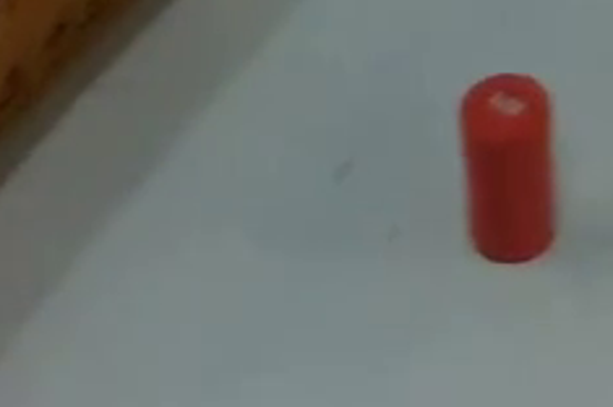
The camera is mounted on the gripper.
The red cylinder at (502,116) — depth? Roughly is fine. 0.48 meters
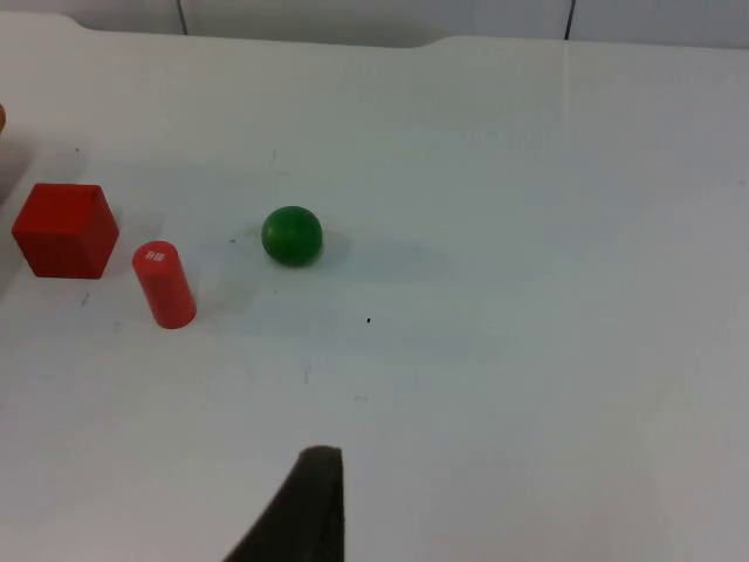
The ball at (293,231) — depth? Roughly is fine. 0.51 meters
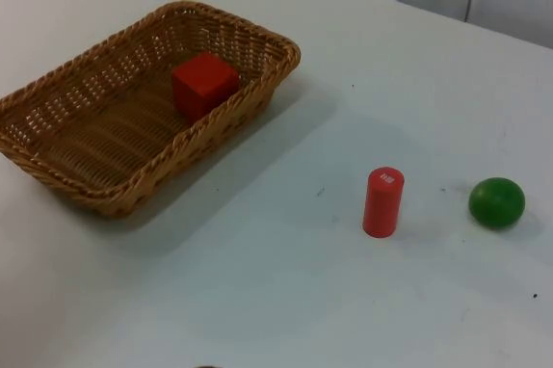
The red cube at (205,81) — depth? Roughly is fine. 0.58 meters
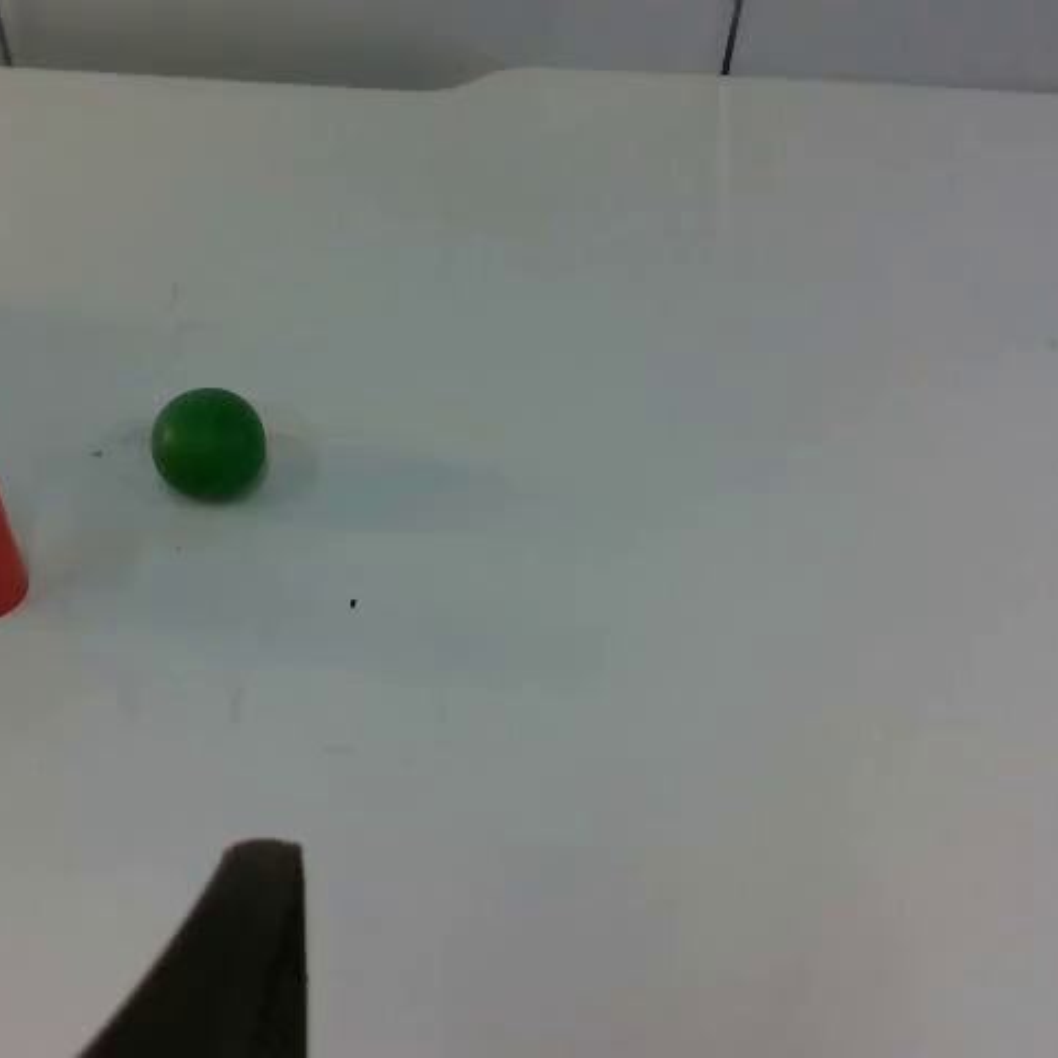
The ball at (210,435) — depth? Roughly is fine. 0.51 meters
